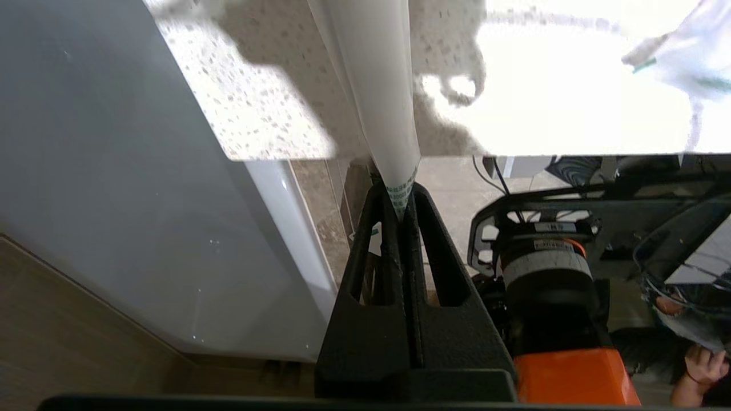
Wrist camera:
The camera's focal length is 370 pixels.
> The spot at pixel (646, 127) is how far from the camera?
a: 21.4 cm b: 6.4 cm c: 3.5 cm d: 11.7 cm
a
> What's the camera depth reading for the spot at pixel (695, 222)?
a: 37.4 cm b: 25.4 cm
a
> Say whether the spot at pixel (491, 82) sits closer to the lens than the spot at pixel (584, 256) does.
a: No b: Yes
b
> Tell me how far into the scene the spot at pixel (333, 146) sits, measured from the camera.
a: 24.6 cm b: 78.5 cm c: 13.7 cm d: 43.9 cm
a
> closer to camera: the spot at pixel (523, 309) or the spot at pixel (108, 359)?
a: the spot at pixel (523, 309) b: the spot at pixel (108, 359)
a
